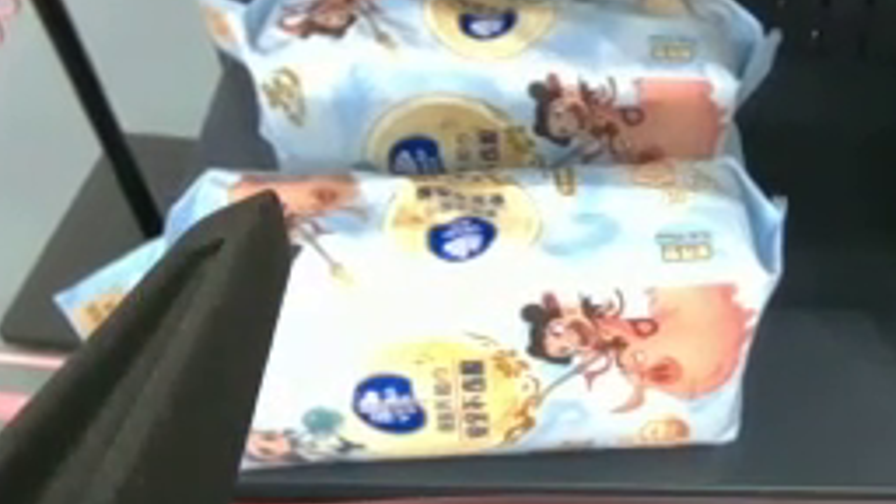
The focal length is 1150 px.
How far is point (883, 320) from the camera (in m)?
0.53
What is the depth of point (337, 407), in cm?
42.5
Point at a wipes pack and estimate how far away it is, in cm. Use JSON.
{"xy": [523, 302], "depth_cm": 39.8}
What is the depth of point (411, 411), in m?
0.43
